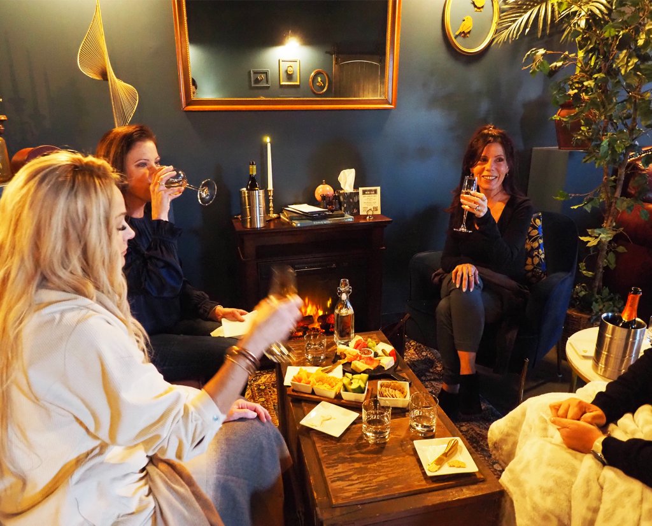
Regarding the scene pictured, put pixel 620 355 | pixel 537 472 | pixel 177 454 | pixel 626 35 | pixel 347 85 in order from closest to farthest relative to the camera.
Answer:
pixel 177 454 → pixel 537 472 → pixel 620 355 → pixel 626 35 → pixel 347 85

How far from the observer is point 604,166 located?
2.44 metres

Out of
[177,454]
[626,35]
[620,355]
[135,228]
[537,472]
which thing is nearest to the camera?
[177,454]

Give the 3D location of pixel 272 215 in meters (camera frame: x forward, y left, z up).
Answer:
(2.83, 0.33, 0.29)

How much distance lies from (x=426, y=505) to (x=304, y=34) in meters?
2.55

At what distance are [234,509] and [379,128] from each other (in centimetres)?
241

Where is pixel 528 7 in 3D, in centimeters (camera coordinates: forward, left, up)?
(277, -121, 153)

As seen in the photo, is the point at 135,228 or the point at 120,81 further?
the point at 120,81

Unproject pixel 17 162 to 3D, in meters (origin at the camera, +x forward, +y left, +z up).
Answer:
(2.17, 1.44, 0.47)

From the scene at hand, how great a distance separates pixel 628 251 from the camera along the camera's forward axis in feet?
8.74

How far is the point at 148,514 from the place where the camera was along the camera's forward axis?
0.99 metres

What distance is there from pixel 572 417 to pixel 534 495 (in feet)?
0.83

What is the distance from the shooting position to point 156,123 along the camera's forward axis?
8.73ft

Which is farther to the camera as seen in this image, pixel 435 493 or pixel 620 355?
pixel 620 355

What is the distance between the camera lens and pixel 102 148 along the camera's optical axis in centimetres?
191

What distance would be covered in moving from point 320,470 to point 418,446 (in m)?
0.27

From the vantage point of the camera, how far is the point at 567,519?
3.61 ft

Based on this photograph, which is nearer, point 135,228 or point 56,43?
point 135,228

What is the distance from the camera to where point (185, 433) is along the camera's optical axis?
973 mm

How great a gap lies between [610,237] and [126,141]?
2.39m

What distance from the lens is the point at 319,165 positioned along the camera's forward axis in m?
2.96

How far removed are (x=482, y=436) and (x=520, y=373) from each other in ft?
1.19

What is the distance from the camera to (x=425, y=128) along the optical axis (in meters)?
3.05
